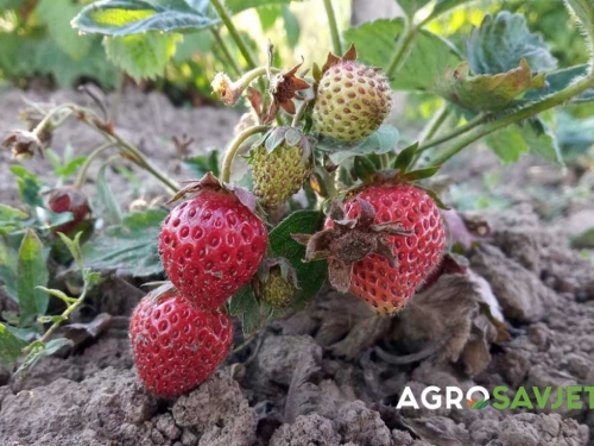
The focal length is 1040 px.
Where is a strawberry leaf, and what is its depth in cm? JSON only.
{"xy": [417, 60], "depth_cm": 38.5}
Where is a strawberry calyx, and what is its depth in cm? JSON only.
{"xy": [351, 242], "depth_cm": 27.8}
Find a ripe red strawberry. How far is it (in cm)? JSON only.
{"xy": [381, 244], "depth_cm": 28.2}
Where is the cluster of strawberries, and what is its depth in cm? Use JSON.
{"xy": [238, 237], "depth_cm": 27.5}
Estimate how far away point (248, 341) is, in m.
0.33
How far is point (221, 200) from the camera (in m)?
0.28
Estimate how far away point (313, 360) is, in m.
0.32
